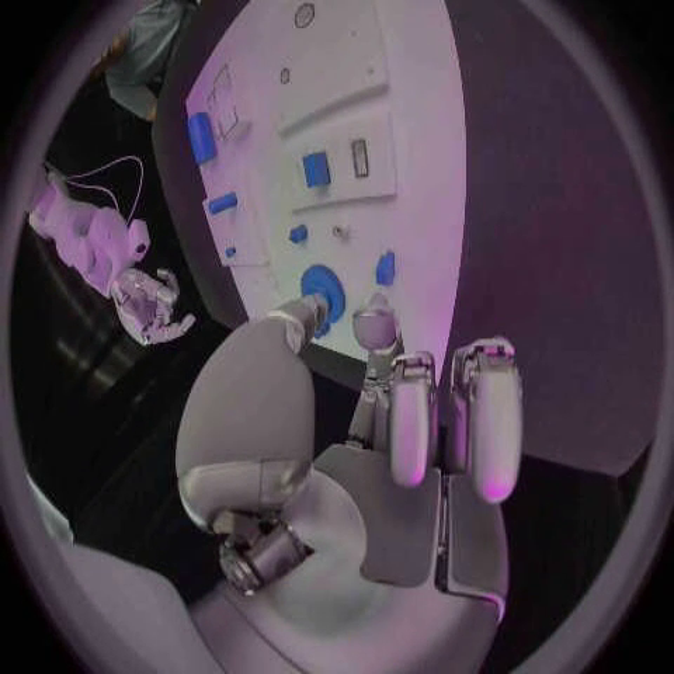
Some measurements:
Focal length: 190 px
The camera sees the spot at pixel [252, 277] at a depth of 29.1 cm.
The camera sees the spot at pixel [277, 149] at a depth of 14.9 cm.
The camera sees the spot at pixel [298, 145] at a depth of 13.8 cm.
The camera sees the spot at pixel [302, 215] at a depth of 18.2 cm.
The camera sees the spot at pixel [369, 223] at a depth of 15.2 cm.
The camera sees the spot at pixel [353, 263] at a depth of 18.1 cm.
